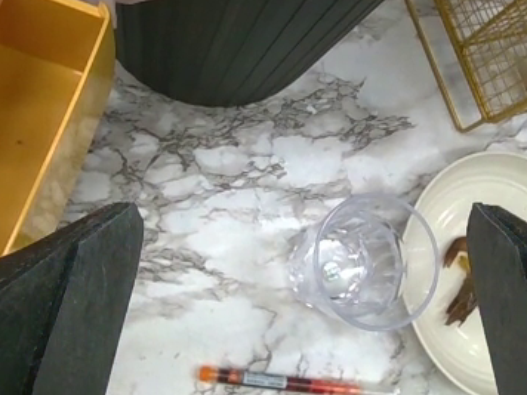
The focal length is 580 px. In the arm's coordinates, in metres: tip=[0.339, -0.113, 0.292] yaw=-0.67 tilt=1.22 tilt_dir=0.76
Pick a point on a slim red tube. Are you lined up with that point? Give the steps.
Slim red tube: at (287, 382)
Going straight down, the gripper lands at: (181, 292)
Offset right in the image ≈ 0.075 m
Offset up in the image ≈ -0.059 m
Image right, in the arm's axes = (cos(yaw), sin(yaw)) = (cos(-0.67), sin(-0.67)) = (0.784, -0.621)
Image up, in the arm's axes = (-sin(yaw), cos(yaw)) = (0.621, 0.784)
Move = offset right × image right + offset up × image up = 0.075 × (0.784, -0.621) + (-0.059) × (0.621, 0.784) = (0.022, -0.093) m
New position = tip + move = (0.339, -0.113) + (0.022, -0.093) = (0.361, -0.206) m
Length of the move = √(0.022² + (-0.093)²) = 0.096 m
Lined up (within 0.02 m)? 0.096 ≥ 0.02, so no
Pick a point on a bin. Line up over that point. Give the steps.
Bin: at (236, 36)
Going straight down, the gripper lands at: (181, 292)
Offset right in the image ≈ 0.002 m
Offset up in the image ≈ 0.118 m
Image right, in the arm's axes = (cos(yaw), sin(yaw)) = (cos(-0.67), sin(-0.67)) = (0.784, -0.621)
Image up, in the arm's axes = (-sin(yaw), cos(yaw)) = (0.621, 0.784)
Move = offset right × image right + offset up × image up = 0.002 × (0.784, -0.621) + 0.118 × (0.621, 0.784) = (0.075, 0.091) m
New position = tip + move = (0.339, -0.113) + (0.075, 0.091) = (0.414, -0.022) m
Length of the move = √(0.075² + 0.091²) = 0.118 m
Already lined up (within 0.02 m)? 0.118 ≥ 0.02, so no
